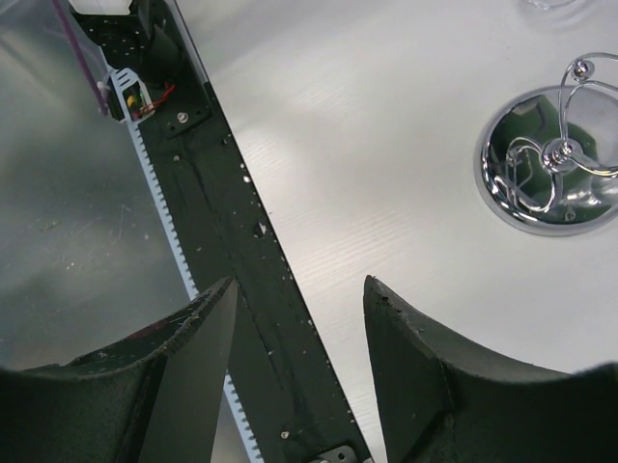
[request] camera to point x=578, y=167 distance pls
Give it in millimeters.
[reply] 352 millimeters
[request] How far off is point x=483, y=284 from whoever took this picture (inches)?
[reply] 15.0 inches
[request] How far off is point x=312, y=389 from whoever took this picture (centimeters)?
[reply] 41.0 centimeters
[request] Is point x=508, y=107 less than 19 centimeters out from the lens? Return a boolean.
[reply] False
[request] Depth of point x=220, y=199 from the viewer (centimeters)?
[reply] 46.3 centimeters
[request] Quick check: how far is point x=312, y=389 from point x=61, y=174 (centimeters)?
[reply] 45.2 centimeters
